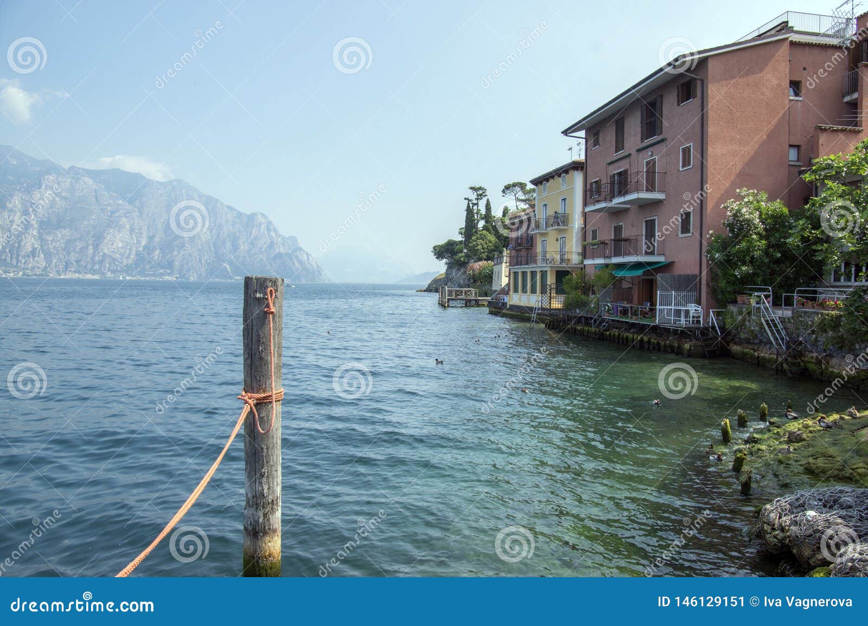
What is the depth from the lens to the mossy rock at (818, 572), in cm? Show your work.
Opposite edges: (806, 573), (831, 573)
Real size across the view ≈ 29.0 cm
Apparent size = 831 - 806 = 25 px
Focal length ≈ 560 px
Depth = focal length * real size / apparent size = 560 * 29.0 / 25 = 649.6 cm
